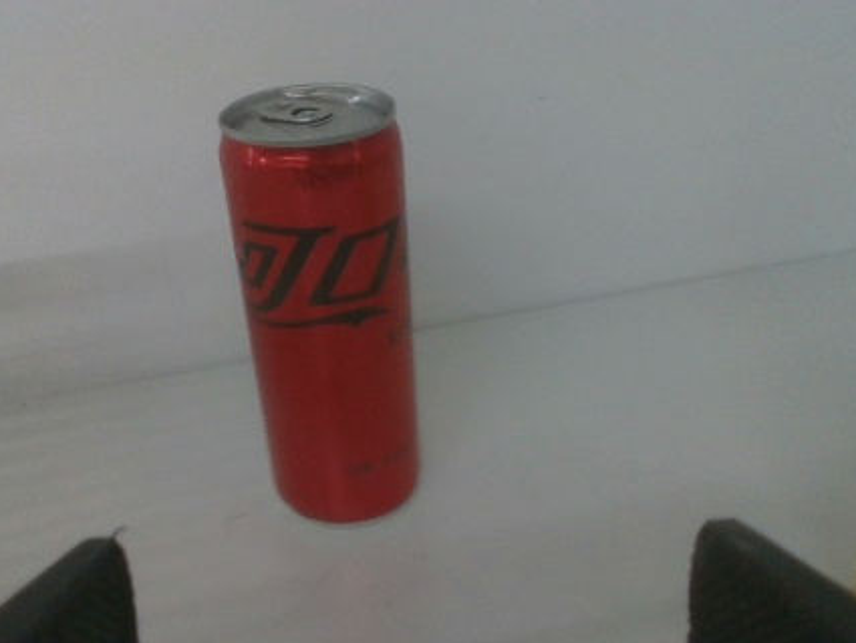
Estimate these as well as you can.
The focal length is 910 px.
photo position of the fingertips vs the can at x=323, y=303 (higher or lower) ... lower
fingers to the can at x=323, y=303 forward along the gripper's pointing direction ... 6 inches
